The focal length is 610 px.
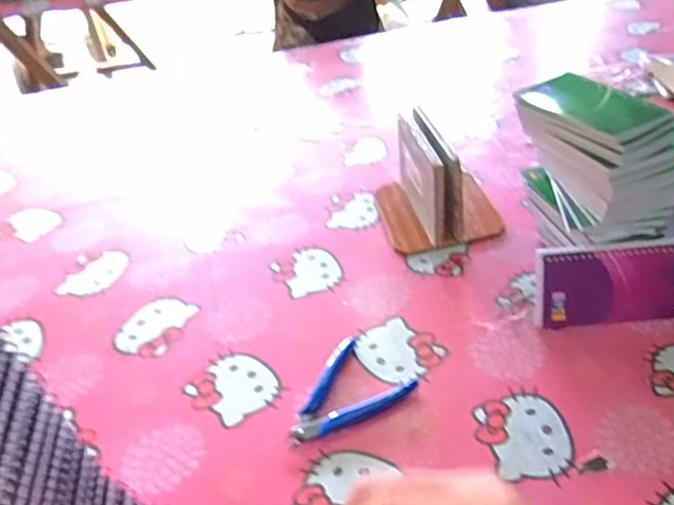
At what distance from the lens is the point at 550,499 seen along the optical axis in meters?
0.456

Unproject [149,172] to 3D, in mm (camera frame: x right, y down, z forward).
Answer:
(-277, -121, 932)

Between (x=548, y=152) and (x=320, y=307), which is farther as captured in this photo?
(x=320, y=307)

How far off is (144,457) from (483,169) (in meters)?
0.575

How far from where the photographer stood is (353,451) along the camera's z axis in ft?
1.690

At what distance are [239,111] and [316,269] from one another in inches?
21.33

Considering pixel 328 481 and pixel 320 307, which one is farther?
pixel 320 307

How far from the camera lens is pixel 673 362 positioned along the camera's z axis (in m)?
0.534

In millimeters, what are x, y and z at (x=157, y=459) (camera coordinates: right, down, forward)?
(-149, 174, 536)

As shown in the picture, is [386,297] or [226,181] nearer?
[386,297]

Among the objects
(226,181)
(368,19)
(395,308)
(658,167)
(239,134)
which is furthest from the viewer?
(368,19)

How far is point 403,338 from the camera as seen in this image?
60.0cm

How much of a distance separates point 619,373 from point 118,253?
58.2 centimetres

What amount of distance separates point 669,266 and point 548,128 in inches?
6.81

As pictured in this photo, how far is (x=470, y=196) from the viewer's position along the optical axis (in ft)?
2.505

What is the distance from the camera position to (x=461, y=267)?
0.668 m

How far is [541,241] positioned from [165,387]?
42.5cm

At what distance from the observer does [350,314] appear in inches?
25.16

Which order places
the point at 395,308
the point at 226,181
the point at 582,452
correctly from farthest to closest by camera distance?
the point at 226,181
the point at 395,308
the point at 582,452

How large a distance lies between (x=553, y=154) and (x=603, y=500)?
310 mm

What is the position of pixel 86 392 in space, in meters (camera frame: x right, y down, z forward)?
(-0.234, 0.131, 0.603)

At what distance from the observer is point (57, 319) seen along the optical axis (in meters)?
0.692

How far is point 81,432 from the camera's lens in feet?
1.860
